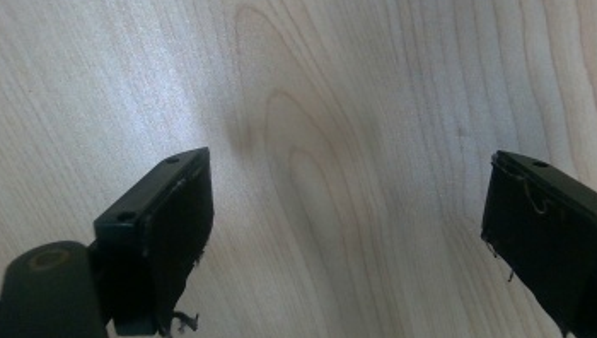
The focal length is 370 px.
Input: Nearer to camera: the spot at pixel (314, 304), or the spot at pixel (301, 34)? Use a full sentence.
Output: From the camera's viewpoint, the closer of the spot at pixel (314, 304) and the spot at pixel (301, 34) is the spot at pixel (301, 34).
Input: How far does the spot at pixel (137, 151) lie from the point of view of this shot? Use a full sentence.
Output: Measured from the camera, the spot at pixel (137, 151) is 13.2 centimetres away.
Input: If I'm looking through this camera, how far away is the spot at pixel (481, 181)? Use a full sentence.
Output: In camera coordinates, the spot at pixel (481, 181) has a depth of 14.3 centimetres.
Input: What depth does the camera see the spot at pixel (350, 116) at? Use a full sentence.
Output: The spot at pixel (350, 116) appears at a camera distance of 13.3 centimetres.
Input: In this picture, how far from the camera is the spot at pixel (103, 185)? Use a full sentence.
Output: The spot at pixel (103, 185) lies at roughly 13.5 centimetres from the camera.
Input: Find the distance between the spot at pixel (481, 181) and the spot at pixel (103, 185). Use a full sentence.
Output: The direct distance between the spot at pixel (481, 181) and the spot at pixel (103, 185) works out to 14.2 centimetres.
